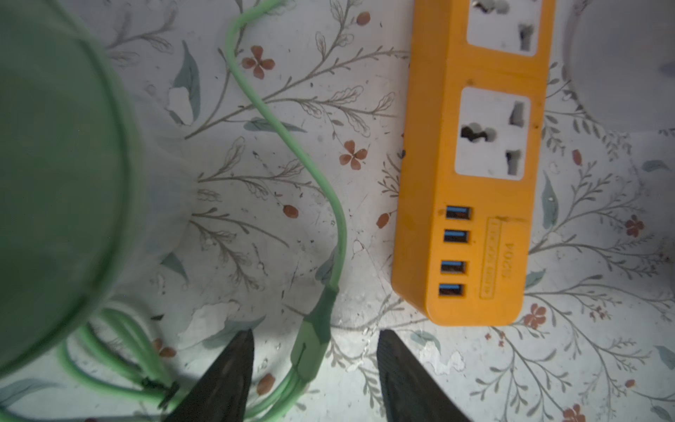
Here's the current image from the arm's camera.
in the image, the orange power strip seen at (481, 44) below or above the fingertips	Above.
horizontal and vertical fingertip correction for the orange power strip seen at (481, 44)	Right: 64mm, up: 100mm.
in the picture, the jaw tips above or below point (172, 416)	Above.
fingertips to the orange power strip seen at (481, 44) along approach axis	48mm.
